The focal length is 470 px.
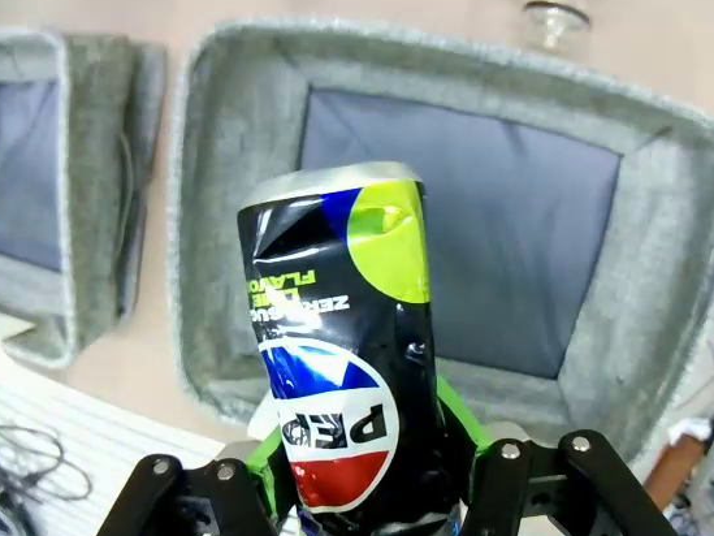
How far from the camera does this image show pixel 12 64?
279 millimetres

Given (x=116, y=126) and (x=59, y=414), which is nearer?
(x=116, y=126)

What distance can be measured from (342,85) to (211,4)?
119 mm

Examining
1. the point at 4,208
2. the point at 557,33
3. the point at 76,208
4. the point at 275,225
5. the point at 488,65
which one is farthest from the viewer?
the point at 4,208

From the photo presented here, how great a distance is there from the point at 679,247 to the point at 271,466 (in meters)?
0.251

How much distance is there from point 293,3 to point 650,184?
0.843 ft

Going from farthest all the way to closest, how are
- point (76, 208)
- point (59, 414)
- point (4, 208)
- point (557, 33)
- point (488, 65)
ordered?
point (59, 414) > point (4, 208) > point (557, 33) > point (76, 208) > point (488, 65)

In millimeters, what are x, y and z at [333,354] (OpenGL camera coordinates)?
(-5, -19, -106)

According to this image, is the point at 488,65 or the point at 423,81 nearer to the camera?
the point at 488,65

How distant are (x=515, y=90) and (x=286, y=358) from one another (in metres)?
0.214

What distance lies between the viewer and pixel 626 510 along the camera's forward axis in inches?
3.13

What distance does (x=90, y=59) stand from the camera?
0.219 meters

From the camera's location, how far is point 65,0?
0.973 ft

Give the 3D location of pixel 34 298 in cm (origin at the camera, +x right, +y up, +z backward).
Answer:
(-27.9, -2.3, -34.4)

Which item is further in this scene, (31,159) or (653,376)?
(31,159)

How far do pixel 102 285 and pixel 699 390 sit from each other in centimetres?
148.7

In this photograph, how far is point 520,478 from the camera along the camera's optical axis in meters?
0.089

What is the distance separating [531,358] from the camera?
1.022 ft

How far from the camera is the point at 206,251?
27.7cm

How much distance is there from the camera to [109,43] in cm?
23.8

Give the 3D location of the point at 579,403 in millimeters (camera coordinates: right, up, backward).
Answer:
(157, -94, -299)

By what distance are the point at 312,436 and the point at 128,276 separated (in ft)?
0.907

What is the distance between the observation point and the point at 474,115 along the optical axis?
281 millimetres
